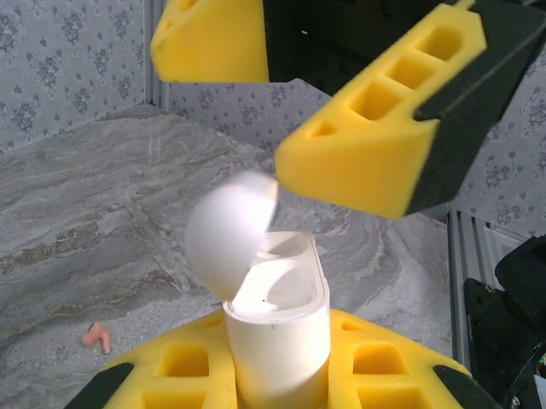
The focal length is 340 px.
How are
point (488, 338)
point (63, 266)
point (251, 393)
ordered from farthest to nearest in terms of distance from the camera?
point (488, 338), point (63, 266), point (251, 393)

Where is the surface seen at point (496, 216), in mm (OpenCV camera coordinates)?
(442, 24, 667)

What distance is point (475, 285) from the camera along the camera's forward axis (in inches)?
19.69

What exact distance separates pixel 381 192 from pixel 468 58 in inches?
1.49

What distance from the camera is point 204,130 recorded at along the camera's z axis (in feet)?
2.395

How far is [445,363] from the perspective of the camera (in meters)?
0.062

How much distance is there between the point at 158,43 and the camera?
132 mm

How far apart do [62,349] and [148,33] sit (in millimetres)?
665

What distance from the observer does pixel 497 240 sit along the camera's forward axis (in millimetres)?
631

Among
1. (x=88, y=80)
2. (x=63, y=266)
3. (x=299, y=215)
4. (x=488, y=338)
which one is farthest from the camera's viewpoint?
(x=88, y=80)

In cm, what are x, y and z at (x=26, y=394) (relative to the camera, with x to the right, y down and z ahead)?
(-21.1, 15.9, 27.8)

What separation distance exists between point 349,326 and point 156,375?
43 millimetres

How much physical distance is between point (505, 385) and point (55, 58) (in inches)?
31.68

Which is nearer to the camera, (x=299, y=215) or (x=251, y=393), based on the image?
(x=251, y=393)

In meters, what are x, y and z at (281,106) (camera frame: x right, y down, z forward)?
(0.009, -0.216, 0.730)

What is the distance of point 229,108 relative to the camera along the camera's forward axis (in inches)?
30.74

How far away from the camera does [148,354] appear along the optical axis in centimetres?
6.4

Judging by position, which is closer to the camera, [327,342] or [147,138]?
[327,342]

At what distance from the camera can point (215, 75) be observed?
15.6 cm

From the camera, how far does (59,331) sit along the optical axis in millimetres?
325

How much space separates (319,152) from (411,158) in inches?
0.87

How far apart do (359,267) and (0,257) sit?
1.477 feet
